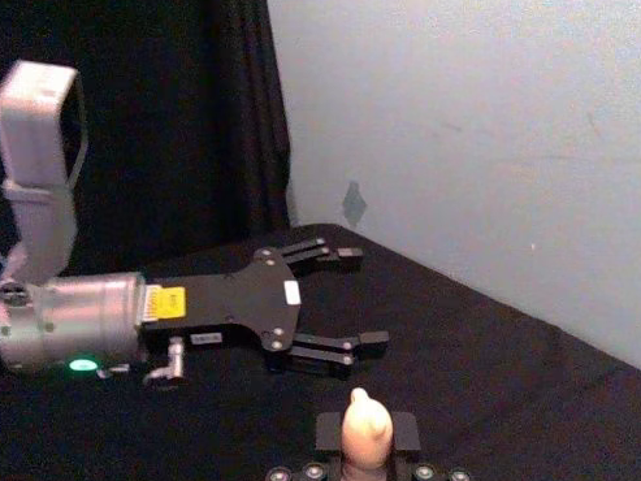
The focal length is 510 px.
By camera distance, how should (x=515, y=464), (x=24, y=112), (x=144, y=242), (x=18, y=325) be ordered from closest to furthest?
(x=24, y=112) → (x=18, y=325) → (x=515, y=464) → (x=144, y=242)

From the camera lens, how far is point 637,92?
1.263ft

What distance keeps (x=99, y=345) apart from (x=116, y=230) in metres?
0.680

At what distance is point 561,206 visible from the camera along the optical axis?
46.9cm

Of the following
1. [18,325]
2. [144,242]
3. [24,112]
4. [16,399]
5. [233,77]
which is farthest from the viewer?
[144,242]

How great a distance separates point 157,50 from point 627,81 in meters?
0.728

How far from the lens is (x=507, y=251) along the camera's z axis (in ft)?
1.770

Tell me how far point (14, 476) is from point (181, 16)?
744 millimetres

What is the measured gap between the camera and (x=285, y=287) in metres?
0.328

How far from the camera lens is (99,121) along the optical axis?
864 mm

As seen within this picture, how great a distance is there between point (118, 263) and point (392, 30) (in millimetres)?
630

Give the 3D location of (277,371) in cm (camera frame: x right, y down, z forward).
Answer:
(-2.6, 8.0, 30.9)

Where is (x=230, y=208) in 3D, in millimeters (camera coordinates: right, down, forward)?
(-174, -61, 1015)

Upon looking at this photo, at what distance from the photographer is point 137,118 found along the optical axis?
0.890m

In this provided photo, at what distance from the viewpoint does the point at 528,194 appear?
498 millimetres

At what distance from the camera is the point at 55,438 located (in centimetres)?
40.8

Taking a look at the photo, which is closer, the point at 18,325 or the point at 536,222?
the point at 18,325

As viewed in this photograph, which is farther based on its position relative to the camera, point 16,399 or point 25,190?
point 16,399

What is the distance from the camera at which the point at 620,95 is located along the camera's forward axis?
397mm

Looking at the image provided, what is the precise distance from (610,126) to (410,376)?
26.9 centimetres

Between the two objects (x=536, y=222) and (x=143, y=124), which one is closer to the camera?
(x=536, y=222)

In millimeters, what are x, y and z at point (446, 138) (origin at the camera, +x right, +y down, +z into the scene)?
(143, -115, 581)

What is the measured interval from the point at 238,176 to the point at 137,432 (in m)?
0.615
